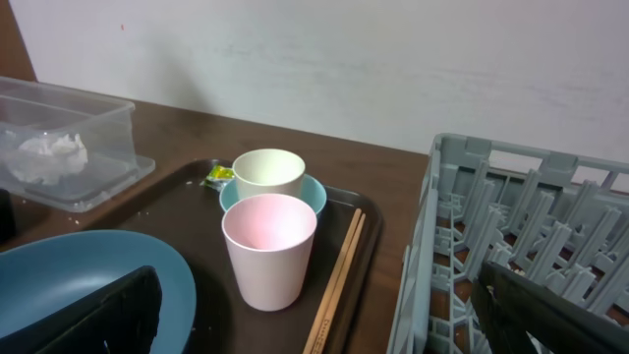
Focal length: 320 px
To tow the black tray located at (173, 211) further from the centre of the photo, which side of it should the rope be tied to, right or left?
Left.
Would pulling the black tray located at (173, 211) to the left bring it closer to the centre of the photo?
No.
